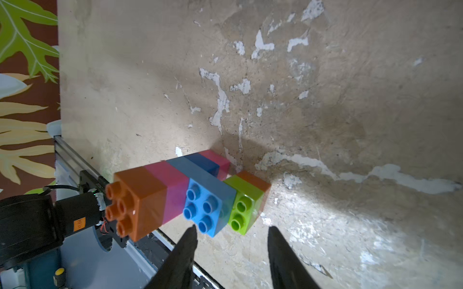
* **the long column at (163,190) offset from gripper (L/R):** left by 1.8 inches
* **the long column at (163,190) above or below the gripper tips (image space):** above
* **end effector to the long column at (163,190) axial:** 0.8 inches
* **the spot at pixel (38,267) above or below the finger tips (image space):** below
